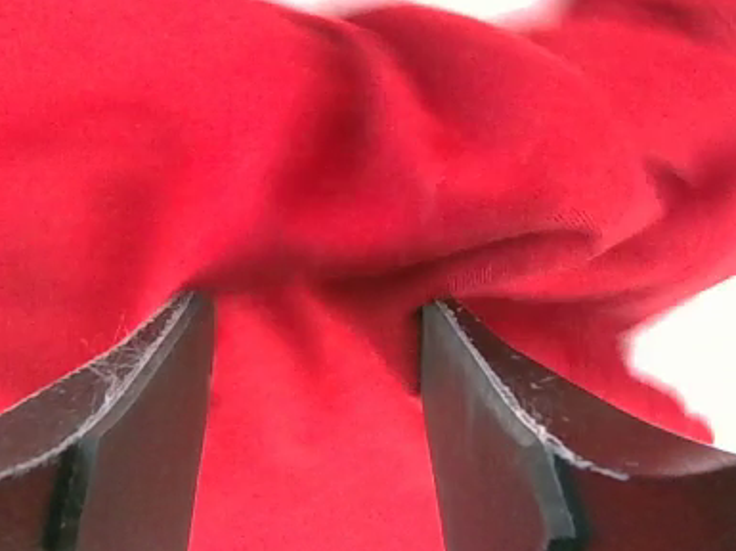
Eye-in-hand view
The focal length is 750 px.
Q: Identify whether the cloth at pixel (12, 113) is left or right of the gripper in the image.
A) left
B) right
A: A
